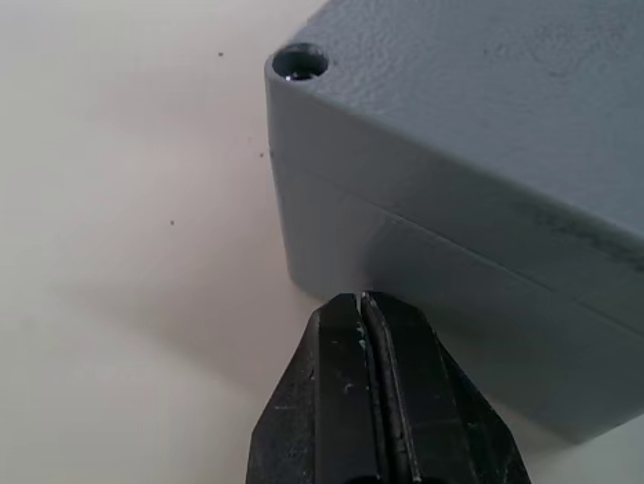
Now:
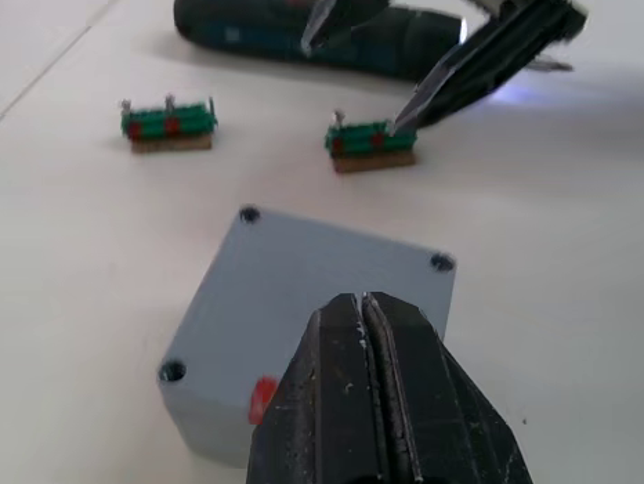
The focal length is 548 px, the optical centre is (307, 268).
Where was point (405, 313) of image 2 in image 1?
on the gripper
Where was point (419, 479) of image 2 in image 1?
on the gripper
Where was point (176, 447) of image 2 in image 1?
[289, 298]
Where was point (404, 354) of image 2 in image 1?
on the gripper
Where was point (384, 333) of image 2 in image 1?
on the gripper
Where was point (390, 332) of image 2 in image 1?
on the gripper
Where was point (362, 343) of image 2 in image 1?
on the gripper
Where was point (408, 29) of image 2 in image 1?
out of view
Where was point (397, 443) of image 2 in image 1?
on the gripper
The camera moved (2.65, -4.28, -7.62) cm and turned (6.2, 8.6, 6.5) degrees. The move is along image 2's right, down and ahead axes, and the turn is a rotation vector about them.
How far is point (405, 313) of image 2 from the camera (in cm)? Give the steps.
In image 1: it moves with the camera, so can't triangulate
Depth ≈ 8.0 cm
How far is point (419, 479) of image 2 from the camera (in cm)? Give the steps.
In image 1: it moves with the camera, so can't triangulate
Depth ≈ 5.7 cm
